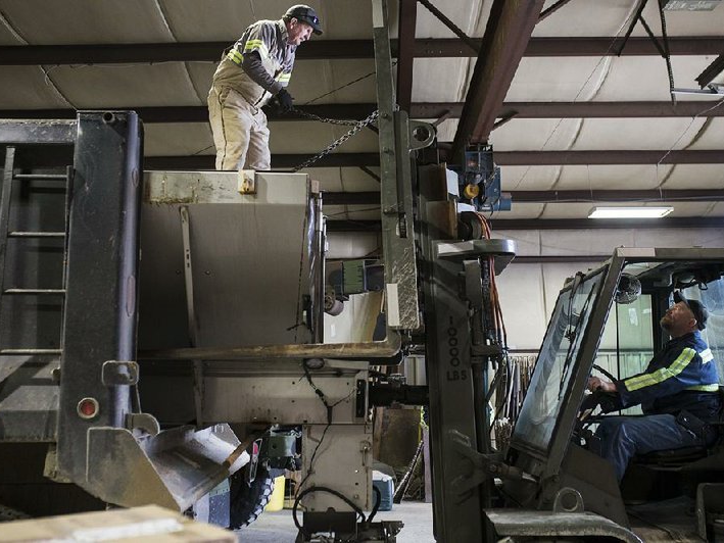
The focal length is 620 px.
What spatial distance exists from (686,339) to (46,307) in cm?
376

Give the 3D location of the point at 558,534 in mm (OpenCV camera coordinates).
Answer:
(953, 1278, 2966)

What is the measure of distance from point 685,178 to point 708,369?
28.8 feet

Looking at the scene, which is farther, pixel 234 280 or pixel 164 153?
pixel 164 153

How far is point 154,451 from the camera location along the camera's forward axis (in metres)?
3.14

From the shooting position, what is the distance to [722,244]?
13.0m

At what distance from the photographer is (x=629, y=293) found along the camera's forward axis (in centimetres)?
396

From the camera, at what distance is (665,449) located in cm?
369

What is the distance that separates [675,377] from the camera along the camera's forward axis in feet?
12.5

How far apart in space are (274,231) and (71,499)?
5.60 feet

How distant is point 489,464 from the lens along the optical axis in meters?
3.50

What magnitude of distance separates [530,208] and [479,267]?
9.74m

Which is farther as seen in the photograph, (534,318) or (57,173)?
(534,318)

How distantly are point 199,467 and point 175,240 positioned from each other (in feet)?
4.32

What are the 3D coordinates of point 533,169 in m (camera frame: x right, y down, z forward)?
(3.10, -1.84, 11.05)

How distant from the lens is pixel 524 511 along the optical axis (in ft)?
10.8

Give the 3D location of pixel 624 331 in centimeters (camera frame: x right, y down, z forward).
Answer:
(213, 48, 493)

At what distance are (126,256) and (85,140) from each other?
1.89 feet

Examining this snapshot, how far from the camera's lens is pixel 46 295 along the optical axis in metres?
2.84

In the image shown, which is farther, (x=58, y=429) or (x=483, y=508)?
(x=483, y=508)

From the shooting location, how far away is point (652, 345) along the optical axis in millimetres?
4860

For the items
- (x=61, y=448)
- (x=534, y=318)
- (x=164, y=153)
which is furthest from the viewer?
(x=534, y=318)

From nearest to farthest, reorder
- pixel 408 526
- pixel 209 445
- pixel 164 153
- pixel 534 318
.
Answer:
1. pixel 209 445
2. pixel 408 526
3. pixel 164 153
4. pixel 534 318
